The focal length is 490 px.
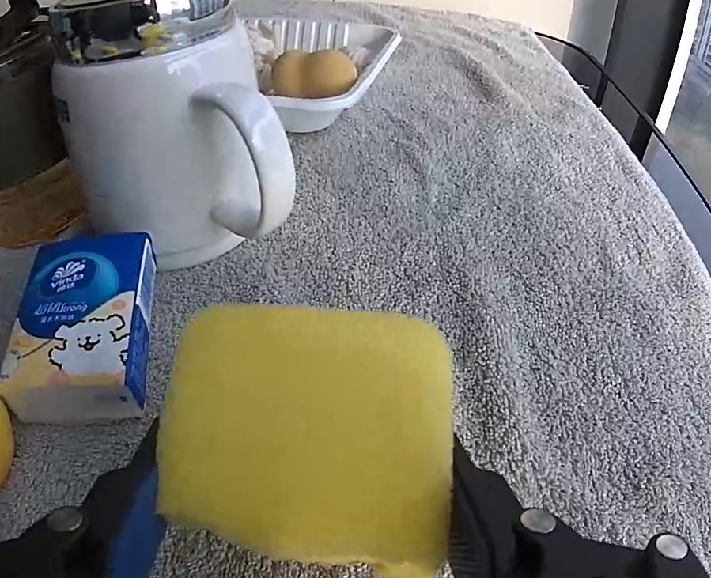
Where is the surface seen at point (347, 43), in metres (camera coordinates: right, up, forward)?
(-0.002, 0.221, 0.399)

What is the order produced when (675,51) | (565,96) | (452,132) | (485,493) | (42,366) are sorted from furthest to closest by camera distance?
(675,51) > (565,96) > (452,132) > (42,366) > (485,493)

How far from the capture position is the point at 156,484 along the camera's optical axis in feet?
0.290

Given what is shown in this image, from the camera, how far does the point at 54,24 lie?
0.135m

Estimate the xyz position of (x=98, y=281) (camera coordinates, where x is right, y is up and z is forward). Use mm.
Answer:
(-95, 3, 162)

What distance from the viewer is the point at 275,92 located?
0.306 metres

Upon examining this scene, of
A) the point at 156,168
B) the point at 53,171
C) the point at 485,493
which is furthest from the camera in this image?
the point at 53,171

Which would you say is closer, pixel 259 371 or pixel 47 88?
pixel 259 371

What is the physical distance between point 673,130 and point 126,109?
83.1 cm

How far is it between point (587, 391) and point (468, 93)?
0.274 m

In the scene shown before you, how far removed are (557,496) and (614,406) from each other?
48 millimetres

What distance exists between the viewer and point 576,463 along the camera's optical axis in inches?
5.94

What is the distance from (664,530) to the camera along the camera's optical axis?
130 millimetres

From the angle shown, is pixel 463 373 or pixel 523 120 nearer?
pixel 463 373

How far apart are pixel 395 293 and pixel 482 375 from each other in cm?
5.1

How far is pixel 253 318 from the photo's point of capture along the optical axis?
0.370 ft

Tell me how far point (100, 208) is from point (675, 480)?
256 mm

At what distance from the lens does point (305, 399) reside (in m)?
0.098

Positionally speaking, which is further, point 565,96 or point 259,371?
point 565,96

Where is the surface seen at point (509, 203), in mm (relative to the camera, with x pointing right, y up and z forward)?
(86, 47, 256)

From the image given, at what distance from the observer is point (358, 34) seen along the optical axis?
0.395 meters

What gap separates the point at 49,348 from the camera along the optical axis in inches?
5.53

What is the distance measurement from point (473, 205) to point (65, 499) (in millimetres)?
231
